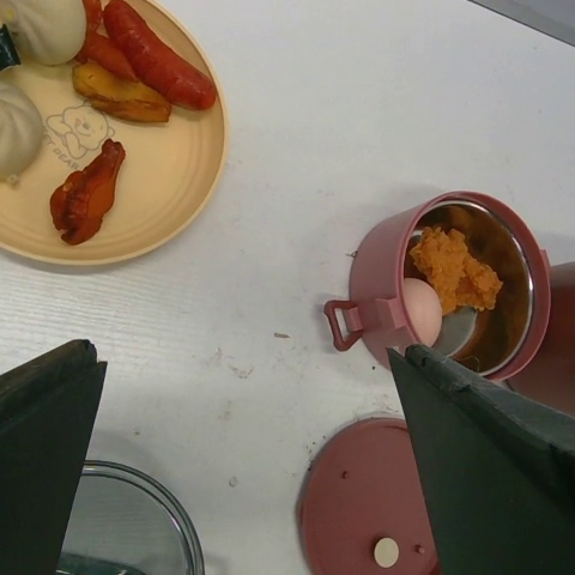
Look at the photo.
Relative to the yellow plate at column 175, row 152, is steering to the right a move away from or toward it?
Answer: away from
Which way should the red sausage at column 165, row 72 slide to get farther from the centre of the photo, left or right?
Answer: left
